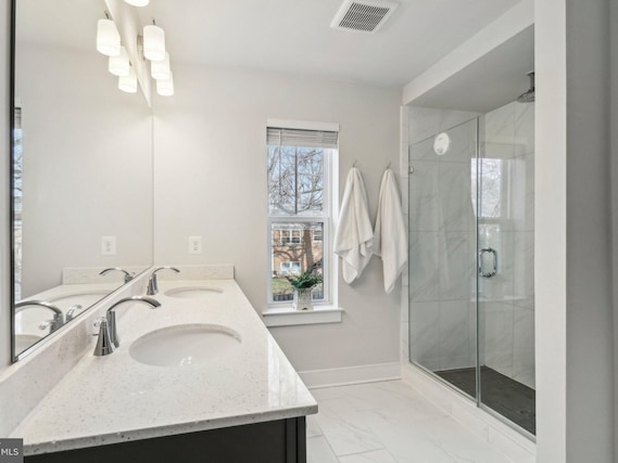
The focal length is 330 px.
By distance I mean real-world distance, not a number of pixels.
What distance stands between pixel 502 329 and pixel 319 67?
238 centimetres

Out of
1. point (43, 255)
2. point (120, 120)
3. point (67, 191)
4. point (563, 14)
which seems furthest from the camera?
point (120, 120)

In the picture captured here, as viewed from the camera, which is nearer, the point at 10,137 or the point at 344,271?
the point at 10,137

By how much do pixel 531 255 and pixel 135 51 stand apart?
2885mm

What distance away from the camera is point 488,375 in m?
2.27

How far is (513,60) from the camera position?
79.3 inches

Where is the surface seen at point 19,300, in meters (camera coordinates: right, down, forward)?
(-0.59, 0.14, 0.64)

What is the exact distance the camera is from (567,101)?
1.17 meters

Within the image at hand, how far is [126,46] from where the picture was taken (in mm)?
1517

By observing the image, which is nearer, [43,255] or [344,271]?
[43,255]

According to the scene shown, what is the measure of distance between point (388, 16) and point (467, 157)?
1.12 m

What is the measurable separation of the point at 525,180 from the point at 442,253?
788mm

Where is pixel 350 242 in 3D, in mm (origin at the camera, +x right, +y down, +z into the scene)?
(306, 82, 2490)

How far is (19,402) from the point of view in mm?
582

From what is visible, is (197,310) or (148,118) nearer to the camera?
(197,310)

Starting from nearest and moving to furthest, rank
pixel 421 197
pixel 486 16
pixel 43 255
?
pixel 43 255 < pixel 486 16 < pixel 421 197

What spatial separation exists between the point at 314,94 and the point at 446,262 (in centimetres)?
166

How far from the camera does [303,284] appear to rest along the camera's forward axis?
249cm

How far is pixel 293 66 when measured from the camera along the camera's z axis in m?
2.35

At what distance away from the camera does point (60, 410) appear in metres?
0.64

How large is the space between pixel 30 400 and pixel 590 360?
64.5 inches

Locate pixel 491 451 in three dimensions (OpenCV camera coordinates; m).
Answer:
(0.99, 1.20, 1.83)

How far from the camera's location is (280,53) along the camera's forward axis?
2.19 meters
